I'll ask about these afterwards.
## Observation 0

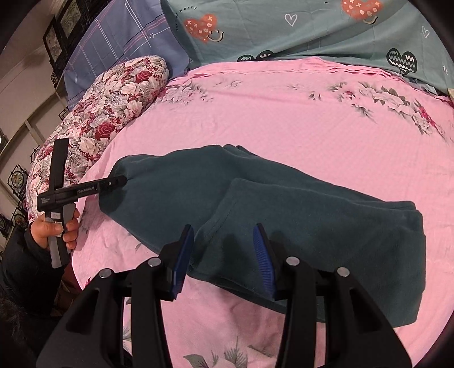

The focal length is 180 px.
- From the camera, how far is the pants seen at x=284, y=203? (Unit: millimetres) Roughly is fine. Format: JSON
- {"estimate_mm": 157}
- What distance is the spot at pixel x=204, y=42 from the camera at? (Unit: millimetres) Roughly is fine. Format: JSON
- {"estimate_mm": 527}
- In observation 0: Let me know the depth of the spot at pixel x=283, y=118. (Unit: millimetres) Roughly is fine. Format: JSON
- {"estimate_mm": 277}
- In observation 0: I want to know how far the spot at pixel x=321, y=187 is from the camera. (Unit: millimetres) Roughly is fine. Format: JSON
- {"estimate_mm": 160}
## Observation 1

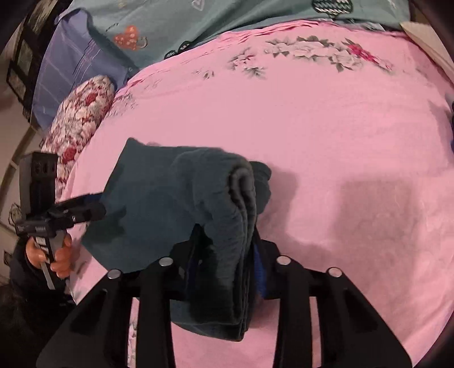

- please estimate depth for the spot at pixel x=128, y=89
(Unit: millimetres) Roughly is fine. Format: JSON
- {"estimate_mm": 574}
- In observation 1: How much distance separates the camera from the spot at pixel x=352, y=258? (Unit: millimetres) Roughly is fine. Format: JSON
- {"estimate_mm": 89}
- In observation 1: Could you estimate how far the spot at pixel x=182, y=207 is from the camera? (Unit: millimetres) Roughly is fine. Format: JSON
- {"estimate_mm": 138}
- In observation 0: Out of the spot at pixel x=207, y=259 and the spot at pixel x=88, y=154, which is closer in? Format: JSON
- {"estimate": "spot at pixel x=207, y=259"}
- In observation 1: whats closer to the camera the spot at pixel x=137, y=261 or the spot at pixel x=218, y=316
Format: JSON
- {"estimate": "spot at pixel x=218, y=316"}
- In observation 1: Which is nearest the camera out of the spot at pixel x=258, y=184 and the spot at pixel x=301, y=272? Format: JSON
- {"estimate": "spot at pixel x=301, y=272"}
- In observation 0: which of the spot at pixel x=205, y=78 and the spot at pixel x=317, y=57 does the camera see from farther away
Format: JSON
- {"estimate": "spot at pixel x=205, y=78"}
